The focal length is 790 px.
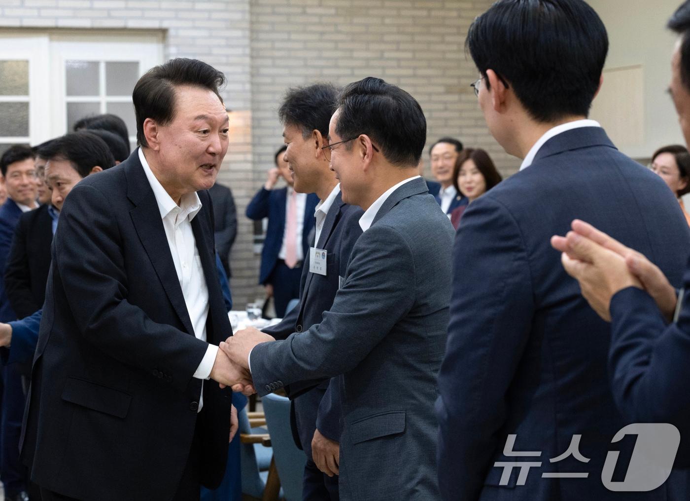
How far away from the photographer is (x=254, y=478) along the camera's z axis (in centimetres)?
353

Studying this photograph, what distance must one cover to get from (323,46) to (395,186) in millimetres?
7388

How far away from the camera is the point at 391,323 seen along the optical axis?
187 cm

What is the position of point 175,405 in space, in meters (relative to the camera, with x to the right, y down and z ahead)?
(-0.44, 0.41, 2.07)

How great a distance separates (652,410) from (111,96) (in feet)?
26.3

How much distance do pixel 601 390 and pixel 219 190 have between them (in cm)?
724

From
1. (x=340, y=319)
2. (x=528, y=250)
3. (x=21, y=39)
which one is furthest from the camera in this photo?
(x=21, y=39)

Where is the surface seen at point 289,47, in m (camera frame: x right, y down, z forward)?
(-0.63, -2.32, 9.03)

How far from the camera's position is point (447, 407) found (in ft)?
4.44

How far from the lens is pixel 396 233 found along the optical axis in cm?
186

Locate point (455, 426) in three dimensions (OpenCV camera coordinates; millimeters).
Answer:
(186, 296, 1334)

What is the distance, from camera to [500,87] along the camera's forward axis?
53.9 inches

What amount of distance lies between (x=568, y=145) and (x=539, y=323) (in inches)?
12.2

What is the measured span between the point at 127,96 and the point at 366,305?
23.3 ft

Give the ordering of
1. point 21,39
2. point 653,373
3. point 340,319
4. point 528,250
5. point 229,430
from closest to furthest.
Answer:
point 653,373, point 528,250, point 340,319, point 229,430, point 21,39

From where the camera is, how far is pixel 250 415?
156 inches

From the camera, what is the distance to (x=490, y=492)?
1360 mm

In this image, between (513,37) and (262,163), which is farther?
(262,163)

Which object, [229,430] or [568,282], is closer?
[568,282]

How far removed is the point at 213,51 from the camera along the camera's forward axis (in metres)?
8.41

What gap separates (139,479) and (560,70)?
1437mm

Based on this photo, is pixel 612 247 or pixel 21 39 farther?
pixel 21 39

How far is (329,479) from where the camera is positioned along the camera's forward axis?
236cm
